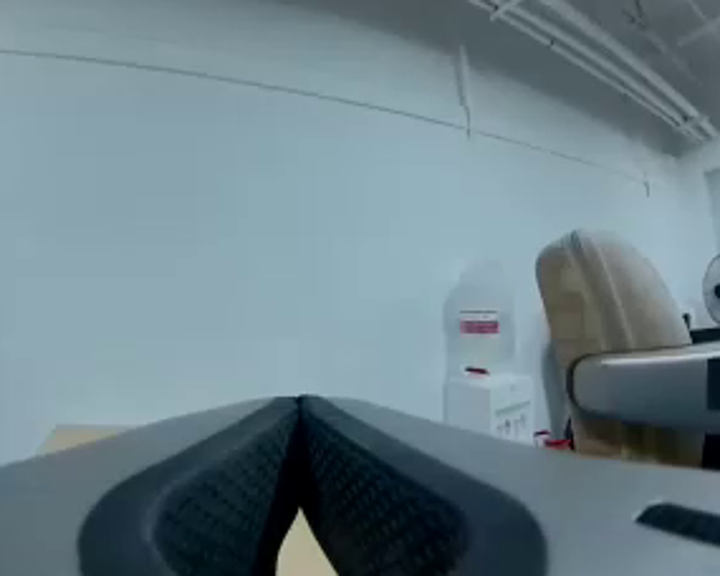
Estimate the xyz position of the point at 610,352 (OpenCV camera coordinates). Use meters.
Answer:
(0.121, 0.034, 0.177)

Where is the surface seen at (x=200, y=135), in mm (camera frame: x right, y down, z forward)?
(-690, -657, 1478)

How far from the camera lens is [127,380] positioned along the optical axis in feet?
4.331

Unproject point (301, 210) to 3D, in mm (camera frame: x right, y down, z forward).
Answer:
(-261, -348, 1696)

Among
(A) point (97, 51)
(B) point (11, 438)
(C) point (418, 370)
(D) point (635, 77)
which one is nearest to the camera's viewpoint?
(B) point (11, 438)

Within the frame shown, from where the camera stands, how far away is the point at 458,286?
6.681 ft

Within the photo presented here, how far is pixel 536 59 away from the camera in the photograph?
2.780 metres

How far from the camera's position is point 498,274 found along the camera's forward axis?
1.920 meters

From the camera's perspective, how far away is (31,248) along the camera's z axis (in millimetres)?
1145

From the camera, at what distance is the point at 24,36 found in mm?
1063

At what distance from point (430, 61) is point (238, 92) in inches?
51.45

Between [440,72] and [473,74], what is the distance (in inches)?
12.33

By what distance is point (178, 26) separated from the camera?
1423mm

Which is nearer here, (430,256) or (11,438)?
(11,438)

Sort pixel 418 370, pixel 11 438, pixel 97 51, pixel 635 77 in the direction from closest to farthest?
pixel 11 438
pixel 97 51
pixel 418 370
pixel 635 77

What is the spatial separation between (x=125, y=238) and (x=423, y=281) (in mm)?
1426

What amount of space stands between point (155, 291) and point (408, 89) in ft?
5.754

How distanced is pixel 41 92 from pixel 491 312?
2.295m

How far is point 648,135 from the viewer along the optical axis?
3.791m

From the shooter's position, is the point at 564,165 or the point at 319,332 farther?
the point at 564,165

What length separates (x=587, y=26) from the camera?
6.854 ft

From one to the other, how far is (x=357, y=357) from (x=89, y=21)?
2.043 meters
